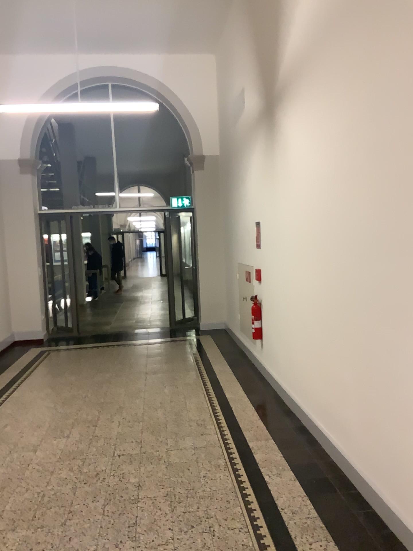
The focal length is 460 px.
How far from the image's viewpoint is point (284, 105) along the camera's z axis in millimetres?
3953

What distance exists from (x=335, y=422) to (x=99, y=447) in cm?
176

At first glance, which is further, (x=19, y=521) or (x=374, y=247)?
(x=19, y=521)

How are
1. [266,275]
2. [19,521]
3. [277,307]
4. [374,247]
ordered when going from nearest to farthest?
[374,247], [19,521], [277,307], [266,275]

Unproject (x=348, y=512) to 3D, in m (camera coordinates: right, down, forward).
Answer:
(0.79, 1.34, 2.55)

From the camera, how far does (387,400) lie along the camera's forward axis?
2.41 meters

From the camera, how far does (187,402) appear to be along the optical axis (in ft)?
14.4

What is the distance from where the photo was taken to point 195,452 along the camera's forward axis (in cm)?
336

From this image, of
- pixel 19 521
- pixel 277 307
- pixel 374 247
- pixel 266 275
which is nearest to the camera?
pixel 374 247

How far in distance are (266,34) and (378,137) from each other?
2.58 metres

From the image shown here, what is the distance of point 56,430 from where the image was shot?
12.6ft

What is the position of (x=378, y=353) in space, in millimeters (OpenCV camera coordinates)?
(936, 452, 2494)

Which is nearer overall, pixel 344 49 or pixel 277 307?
pixel 344 49

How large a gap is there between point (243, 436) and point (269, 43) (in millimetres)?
3512

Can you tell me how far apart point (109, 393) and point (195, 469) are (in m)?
1.82

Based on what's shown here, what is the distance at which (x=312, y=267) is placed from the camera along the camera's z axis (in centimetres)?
352

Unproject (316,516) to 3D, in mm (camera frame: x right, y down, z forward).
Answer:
(611, 1364, 2545)

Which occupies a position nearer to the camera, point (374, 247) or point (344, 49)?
point (374, 247)

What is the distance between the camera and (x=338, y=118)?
9.32ft

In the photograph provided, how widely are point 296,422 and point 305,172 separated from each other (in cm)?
204

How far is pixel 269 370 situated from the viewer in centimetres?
496

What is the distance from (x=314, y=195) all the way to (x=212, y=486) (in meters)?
2.09

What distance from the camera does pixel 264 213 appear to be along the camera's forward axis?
4746 mm
